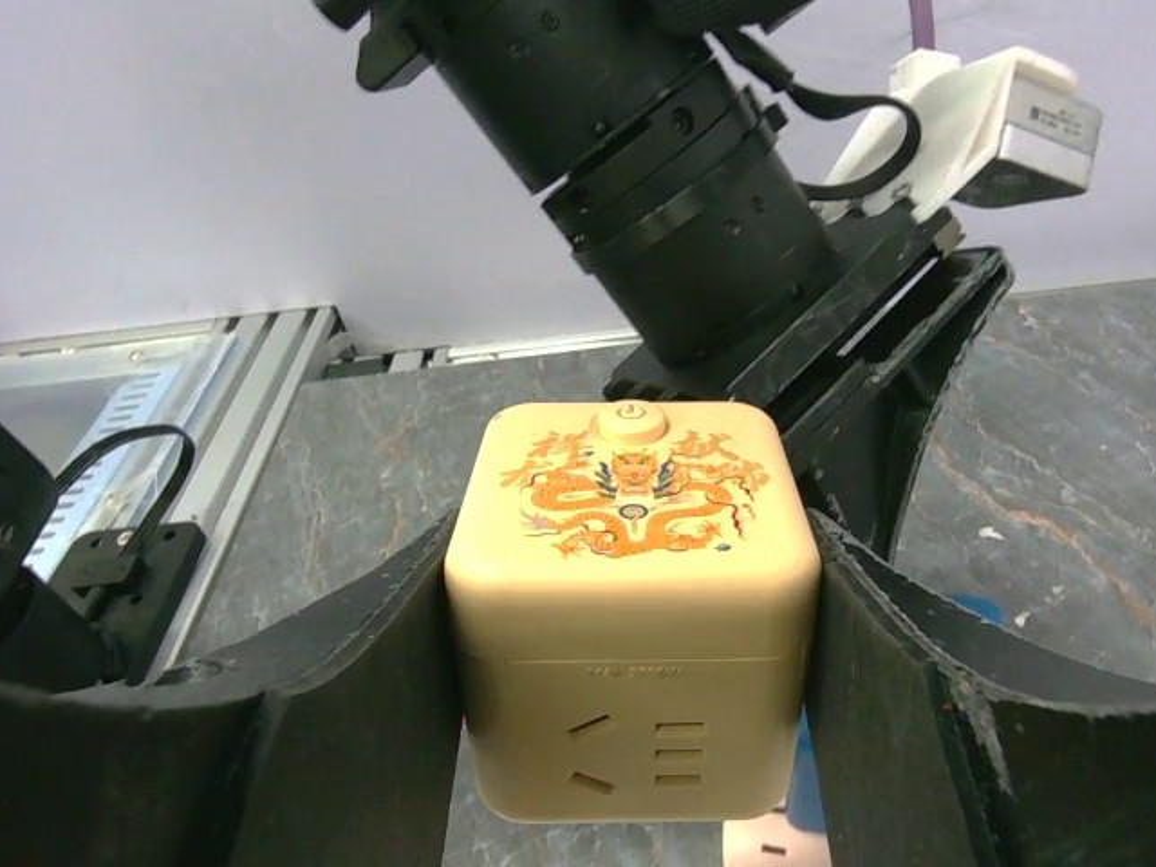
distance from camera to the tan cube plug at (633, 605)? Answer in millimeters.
110 millimeters.

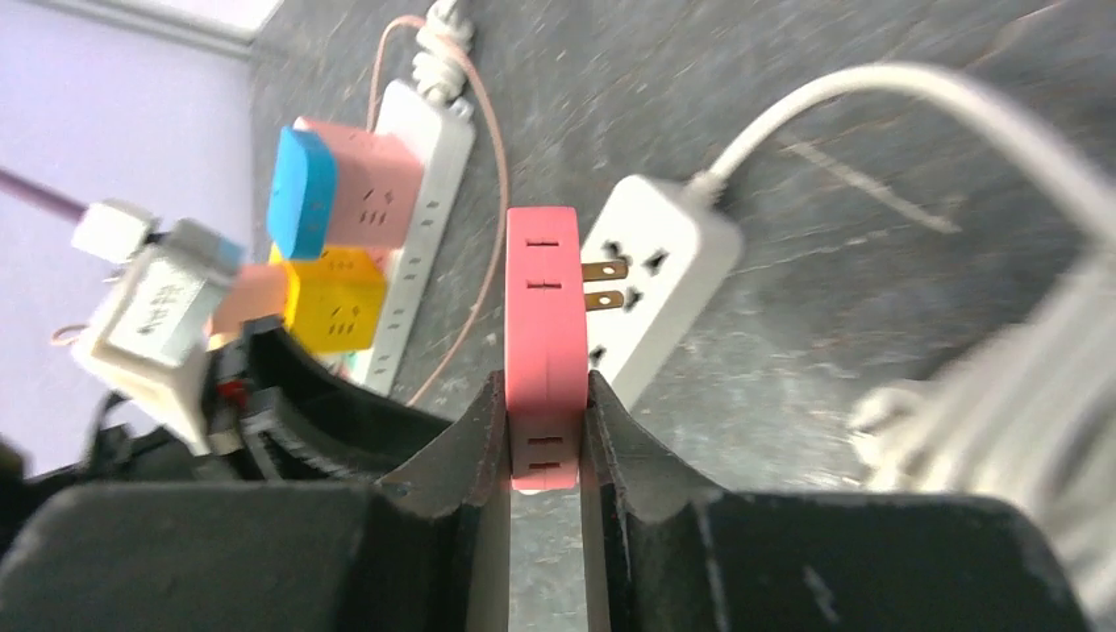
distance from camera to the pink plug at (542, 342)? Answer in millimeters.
115 millimeters.

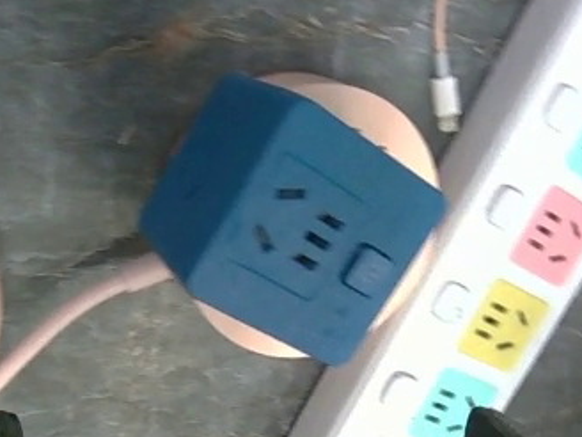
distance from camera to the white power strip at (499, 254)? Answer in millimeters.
304 millimeters.

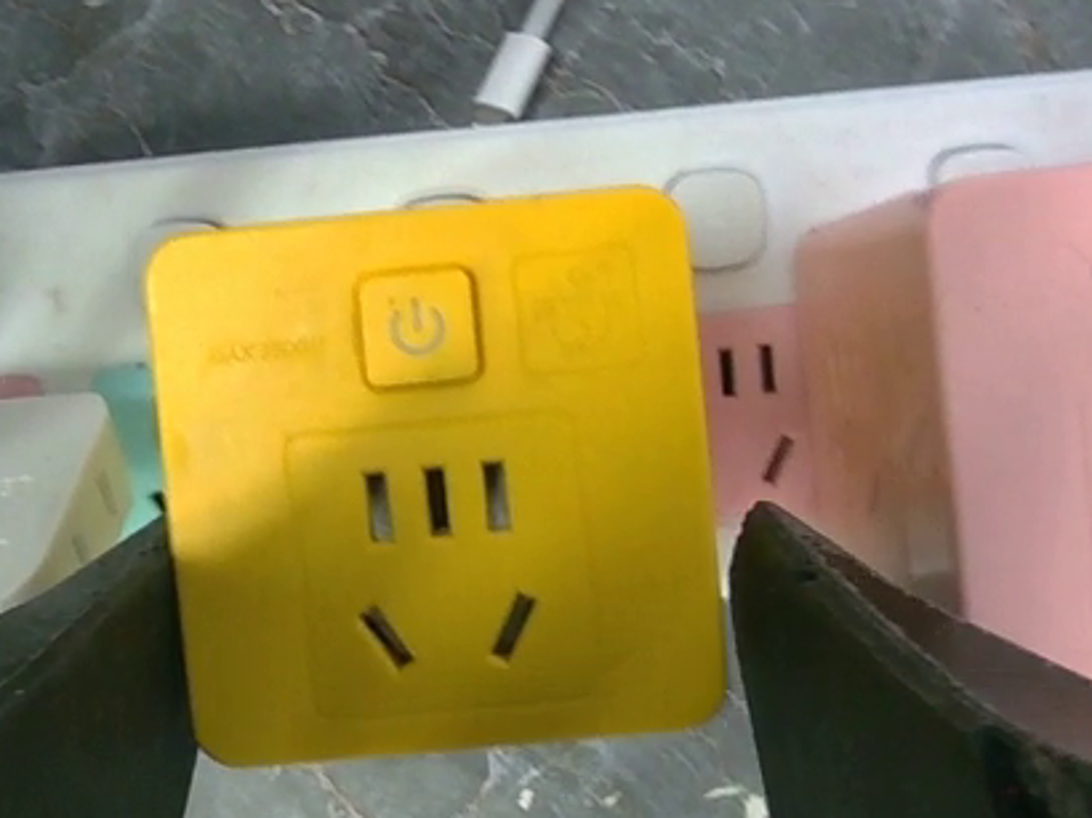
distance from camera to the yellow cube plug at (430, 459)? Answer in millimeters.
122 millimeters.

